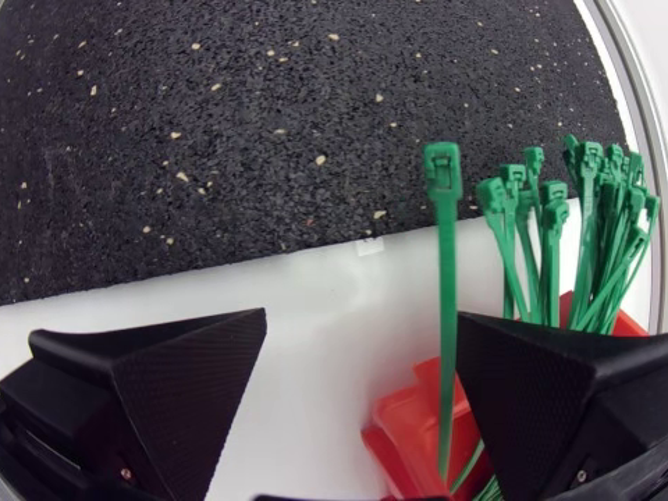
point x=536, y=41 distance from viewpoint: 18 cm
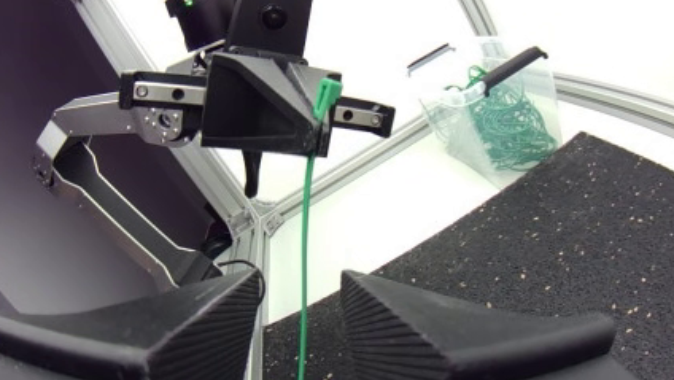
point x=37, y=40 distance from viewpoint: 162 cm
